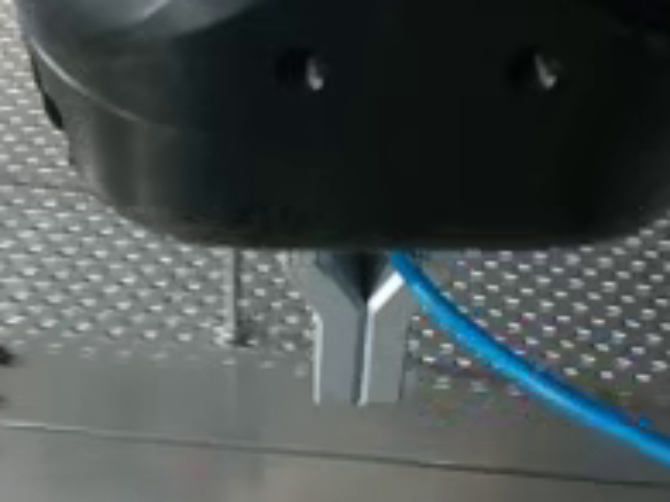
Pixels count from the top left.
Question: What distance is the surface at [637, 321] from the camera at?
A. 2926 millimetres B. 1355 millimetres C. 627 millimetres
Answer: C

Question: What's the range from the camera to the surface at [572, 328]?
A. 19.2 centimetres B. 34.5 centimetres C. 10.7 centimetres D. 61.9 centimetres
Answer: D

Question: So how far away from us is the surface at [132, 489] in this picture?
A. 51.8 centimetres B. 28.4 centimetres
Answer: A

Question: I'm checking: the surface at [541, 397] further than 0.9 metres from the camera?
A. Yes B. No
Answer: B

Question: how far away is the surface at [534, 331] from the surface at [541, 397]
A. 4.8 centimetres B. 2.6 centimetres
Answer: A

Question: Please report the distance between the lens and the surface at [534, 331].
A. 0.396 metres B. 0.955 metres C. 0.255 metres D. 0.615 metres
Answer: D

